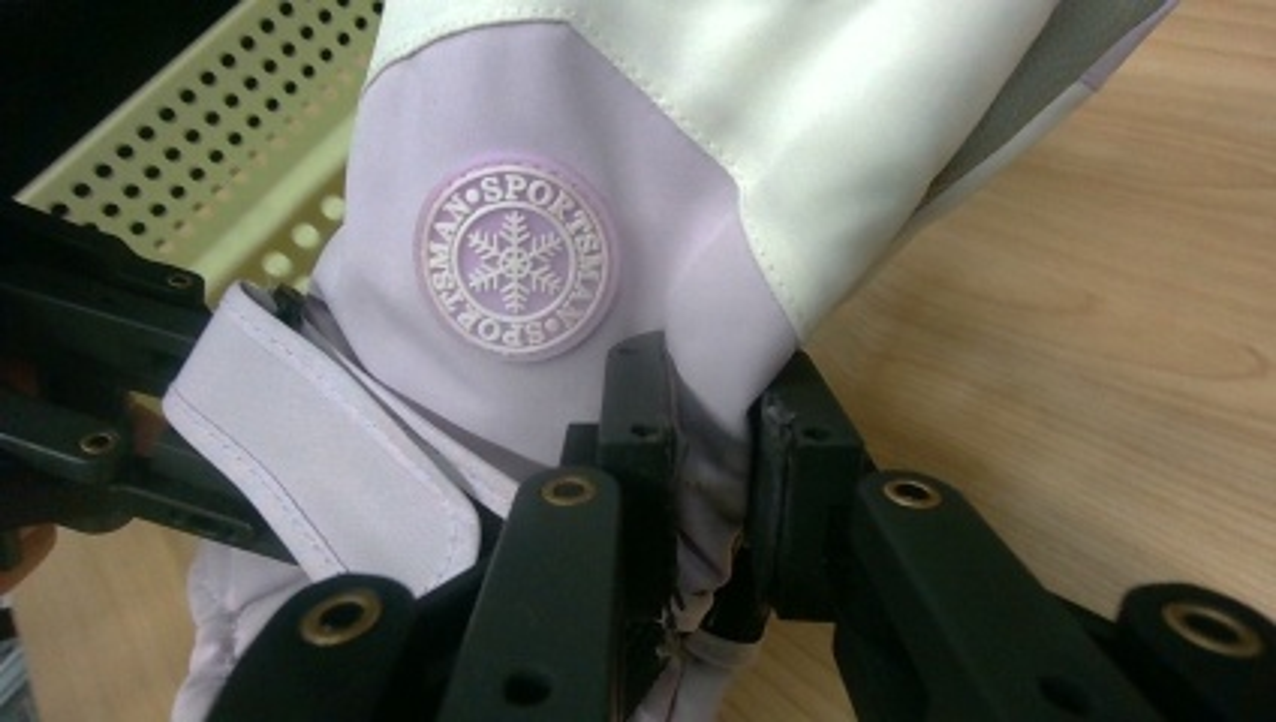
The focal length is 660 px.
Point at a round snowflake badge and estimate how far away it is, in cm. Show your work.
Location: (516, 245)
Endpoints: (419, 260), (612, 260)
Apparent size = 612 - 419 = 193 px
Physical size ≈ 2.7 cm
Distance = focal length * physical size / apparent size = 660 * 2.7 / 193 = 9.2 cm
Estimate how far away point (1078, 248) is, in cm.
21.0
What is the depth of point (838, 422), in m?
0.081
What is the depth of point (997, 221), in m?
0.225
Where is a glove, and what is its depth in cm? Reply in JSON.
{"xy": [645, 166], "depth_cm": 8.9}
